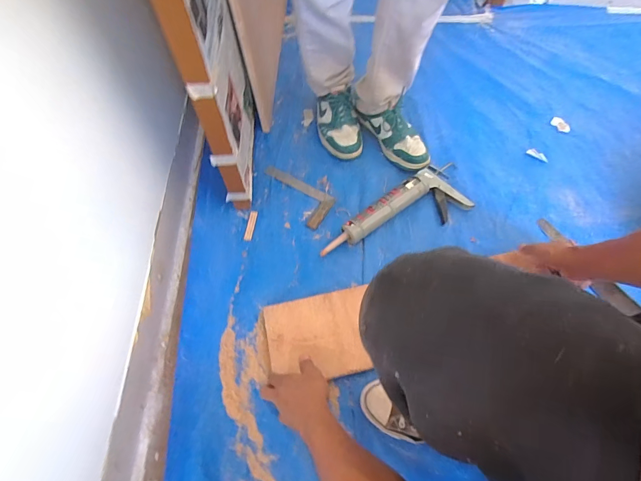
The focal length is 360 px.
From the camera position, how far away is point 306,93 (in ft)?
3.441

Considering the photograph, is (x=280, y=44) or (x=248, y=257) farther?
(x=280, y=44)

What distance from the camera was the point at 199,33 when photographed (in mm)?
508

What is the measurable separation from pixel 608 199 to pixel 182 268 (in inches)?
39.38

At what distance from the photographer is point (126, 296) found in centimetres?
69.3

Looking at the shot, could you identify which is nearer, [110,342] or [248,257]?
[110,342]

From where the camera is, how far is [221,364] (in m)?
0.699

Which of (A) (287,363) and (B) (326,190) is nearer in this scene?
(A) (287,363)

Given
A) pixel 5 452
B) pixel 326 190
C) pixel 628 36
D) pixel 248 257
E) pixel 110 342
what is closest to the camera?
pixel 5 452

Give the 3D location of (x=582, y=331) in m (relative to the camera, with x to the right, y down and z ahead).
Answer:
(0.193, 0.067, 0.265)

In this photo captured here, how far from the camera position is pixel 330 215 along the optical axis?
850mm

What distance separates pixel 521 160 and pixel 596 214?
0.207m

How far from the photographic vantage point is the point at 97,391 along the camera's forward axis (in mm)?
621

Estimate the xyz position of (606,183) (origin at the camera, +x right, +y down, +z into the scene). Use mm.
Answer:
(693, -139, 875)

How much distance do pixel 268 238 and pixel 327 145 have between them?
295 mm

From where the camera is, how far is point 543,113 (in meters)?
0.993

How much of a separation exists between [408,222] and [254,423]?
0.522 meters

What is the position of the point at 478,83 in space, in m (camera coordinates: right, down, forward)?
(0.456, -0.455, 1.045)

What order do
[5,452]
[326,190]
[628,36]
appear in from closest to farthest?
[5,452]
[326,190]
[628,36]

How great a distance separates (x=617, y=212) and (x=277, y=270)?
0.793m

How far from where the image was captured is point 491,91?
3.383ft

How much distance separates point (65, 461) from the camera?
21.38 inches

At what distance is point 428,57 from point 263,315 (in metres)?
0.927
